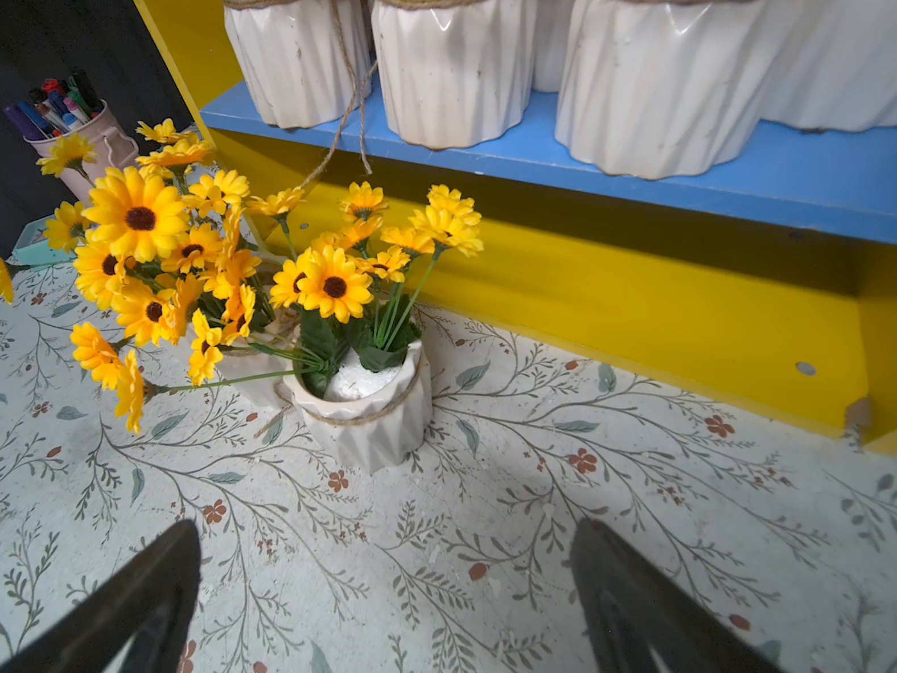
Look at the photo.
right shift needed to reach the blue board near (786, 187)? True or false?
True.
Along the approach axis only, how far from the fingertips to the white ribbed sunflower pot near (669, 69)?
Roughly 11.6 centimetres.
what's the forward distance to the blue board near (786, 187) from the fingertips along the tool axis
Roughly 11.5 centimetres.
what's the side-to-side gap from the fingers to the white ribbed sunflower pot near (669, 69)
Right 10.8 centimetres.
